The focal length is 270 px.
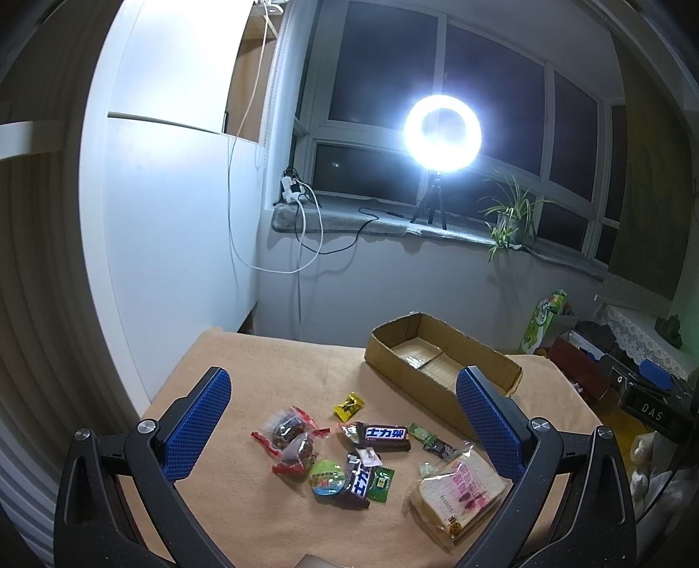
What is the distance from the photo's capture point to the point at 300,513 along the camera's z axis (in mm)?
211

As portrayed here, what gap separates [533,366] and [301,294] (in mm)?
737

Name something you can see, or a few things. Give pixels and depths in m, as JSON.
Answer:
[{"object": "long chocolate bar", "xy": [384, 435], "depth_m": 0.311}]

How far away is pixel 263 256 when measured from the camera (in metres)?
0.858

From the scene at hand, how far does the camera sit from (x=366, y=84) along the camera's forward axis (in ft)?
4.026

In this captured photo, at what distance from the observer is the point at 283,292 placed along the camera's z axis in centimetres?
90.9

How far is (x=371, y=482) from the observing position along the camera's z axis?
250mm

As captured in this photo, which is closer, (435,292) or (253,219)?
(253,219)

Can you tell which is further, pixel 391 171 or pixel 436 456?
pixel 391 171

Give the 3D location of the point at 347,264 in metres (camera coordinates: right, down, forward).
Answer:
(0.010, -0.084, 0.869)

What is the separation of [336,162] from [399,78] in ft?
2.215

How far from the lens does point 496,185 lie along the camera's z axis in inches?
56.97

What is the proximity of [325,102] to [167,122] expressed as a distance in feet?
4.275

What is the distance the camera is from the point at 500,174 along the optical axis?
1405 mm

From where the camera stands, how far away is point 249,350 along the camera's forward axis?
1.517 feet

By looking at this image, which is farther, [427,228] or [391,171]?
[391,171]

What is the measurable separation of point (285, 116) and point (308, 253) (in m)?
0.518

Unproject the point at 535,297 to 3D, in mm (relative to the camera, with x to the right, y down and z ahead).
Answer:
(788, 28, 909)
